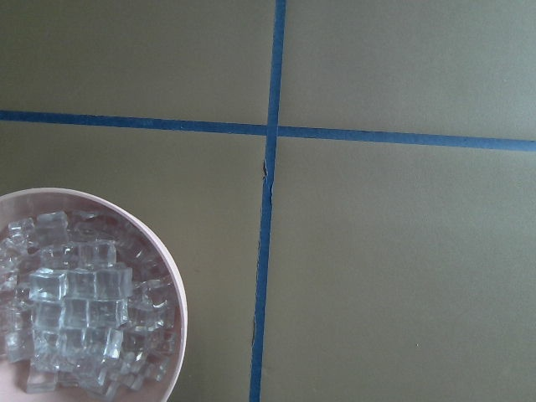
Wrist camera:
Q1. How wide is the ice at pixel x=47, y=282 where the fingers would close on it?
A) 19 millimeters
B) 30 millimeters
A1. B

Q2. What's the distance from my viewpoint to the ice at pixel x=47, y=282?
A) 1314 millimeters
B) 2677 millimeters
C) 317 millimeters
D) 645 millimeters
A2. C

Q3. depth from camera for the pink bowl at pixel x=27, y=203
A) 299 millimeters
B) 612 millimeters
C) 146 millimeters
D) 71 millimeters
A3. A

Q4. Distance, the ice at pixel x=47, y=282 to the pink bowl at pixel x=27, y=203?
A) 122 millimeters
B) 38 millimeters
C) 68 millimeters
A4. C

